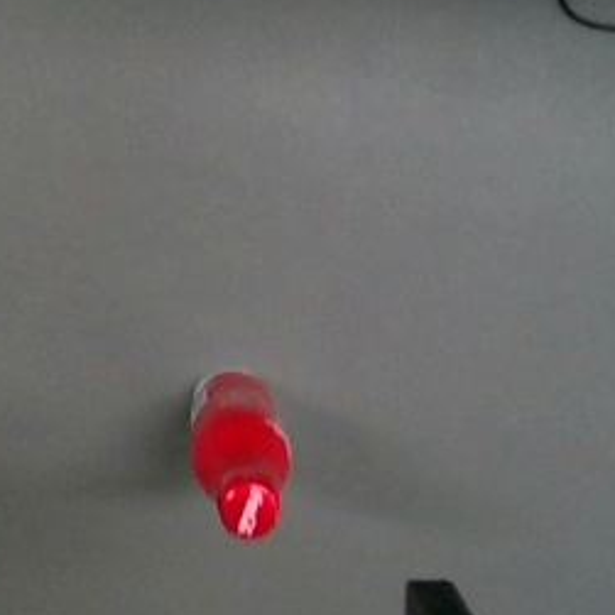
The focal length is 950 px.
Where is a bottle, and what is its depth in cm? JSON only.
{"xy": [238, 434], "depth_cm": 48.0}
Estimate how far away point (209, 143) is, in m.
0.587
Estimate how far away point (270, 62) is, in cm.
58.2
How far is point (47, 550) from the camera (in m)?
0.618
